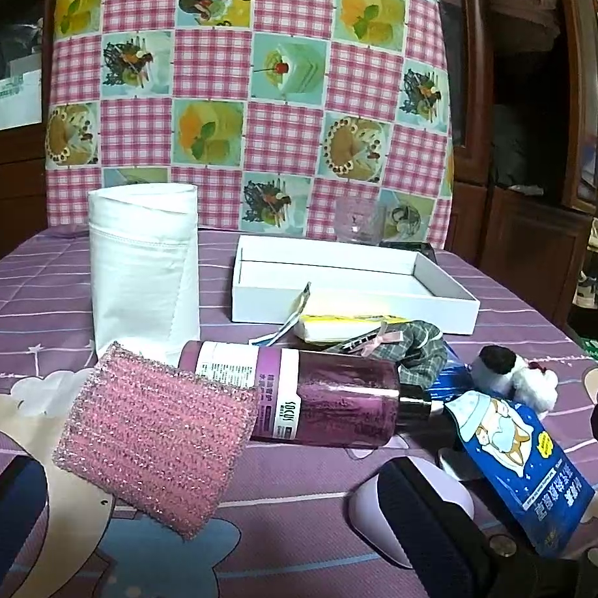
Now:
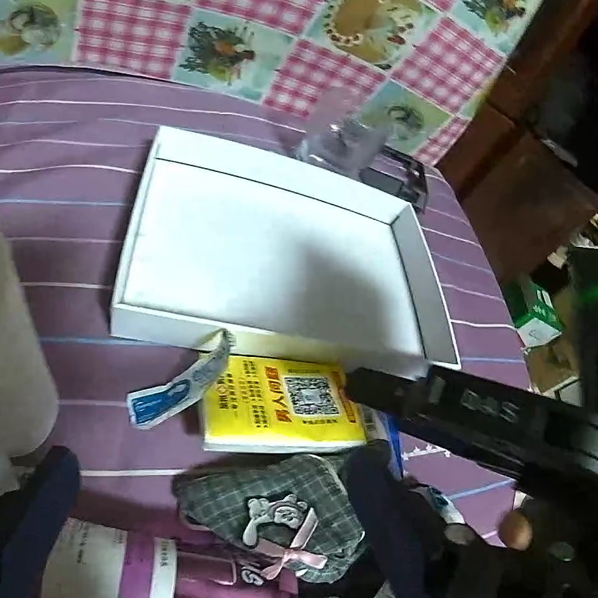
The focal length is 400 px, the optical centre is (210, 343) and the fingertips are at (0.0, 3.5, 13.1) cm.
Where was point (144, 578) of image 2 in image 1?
[275, 355]
